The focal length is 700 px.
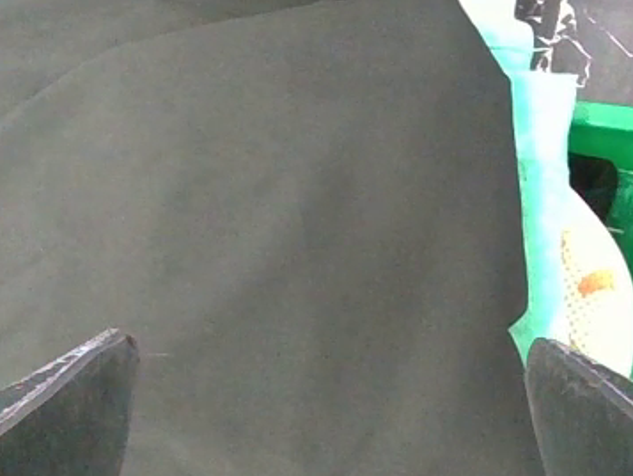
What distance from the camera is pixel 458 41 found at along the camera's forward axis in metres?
0.243

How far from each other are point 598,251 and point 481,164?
92 millimetres

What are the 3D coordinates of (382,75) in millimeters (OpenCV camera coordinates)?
(23, -55, 240)

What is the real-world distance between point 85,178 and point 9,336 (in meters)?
0.071

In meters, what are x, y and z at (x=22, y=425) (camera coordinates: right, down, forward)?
(-0.041, 0.026, 0.097)

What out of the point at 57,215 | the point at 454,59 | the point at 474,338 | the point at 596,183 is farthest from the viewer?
the point at 596,183

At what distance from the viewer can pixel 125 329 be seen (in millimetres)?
247

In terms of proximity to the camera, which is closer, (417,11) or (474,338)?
(474,338)

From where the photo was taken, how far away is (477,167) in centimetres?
22.9

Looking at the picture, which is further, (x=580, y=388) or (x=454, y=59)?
(x=454, y=59)

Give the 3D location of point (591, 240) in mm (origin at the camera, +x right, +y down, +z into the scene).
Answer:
(116, 1, 290)

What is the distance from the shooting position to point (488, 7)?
1.332ft

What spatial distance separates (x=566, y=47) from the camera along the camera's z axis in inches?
15.32

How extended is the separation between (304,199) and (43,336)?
116 millimetres

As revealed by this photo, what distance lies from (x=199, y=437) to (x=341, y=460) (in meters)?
0.048

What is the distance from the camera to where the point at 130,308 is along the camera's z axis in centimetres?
24.8

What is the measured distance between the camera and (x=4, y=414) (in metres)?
0.100

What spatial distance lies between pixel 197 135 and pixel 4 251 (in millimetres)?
105

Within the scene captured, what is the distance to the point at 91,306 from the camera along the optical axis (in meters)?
0.257

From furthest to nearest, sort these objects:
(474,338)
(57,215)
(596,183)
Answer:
(596,183) > (57,215) > (474,338)

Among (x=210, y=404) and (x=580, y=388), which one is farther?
(x=210, y=404)

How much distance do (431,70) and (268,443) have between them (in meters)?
0.137

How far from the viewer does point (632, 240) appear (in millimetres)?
346
